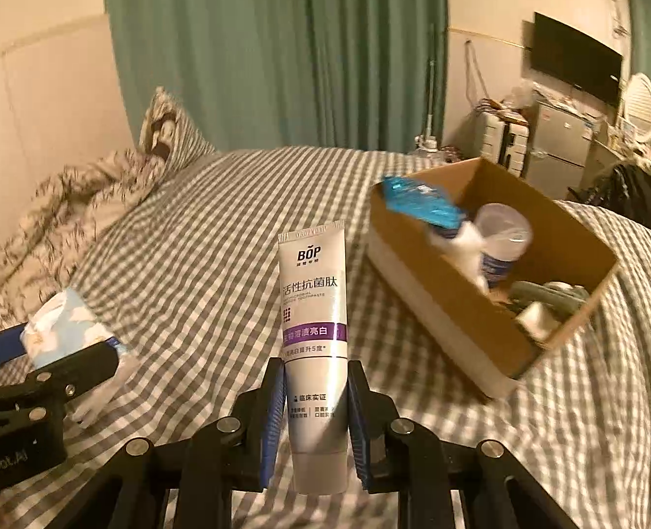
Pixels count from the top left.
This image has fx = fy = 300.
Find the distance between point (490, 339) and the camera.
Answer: 19.4cm
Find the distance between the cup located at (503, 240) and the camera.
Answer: 26.6cm
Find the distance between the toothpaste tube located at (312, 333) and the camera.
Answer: 11.2cm
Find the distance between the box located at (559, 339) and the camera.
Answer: 15.9cm
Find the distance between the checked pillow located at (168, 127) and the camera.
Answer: 49.8cm
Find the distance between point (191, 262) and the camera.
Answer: 38.6cm
